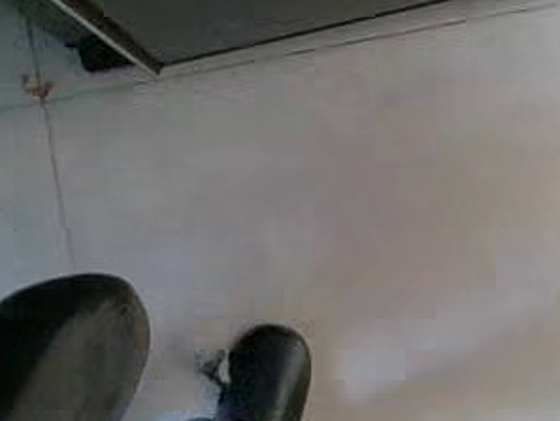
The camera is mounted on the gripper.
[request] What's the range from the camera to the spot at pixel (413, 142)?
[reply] The spot at pixel (413, 142) sits about 610 mm away.
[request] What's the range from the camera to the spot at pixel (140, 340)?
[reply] The spot at pixel (140, 340) sits about 105 mm away.
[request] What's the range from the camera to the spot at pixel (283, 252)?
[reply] The spot at pixel (283, 252) sits about 624 mm away.
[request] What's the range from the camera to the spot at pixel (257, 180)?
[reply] The spot at pixel (257, 180) sits about 625 mm away.
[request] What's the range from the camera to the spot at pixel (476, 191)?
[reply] The spot at pixel (476, 191) sits about 604 mm away.
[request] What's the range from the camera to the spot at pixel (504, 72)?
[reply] The spot at pixel (504, 72) sits about 601 mm away.
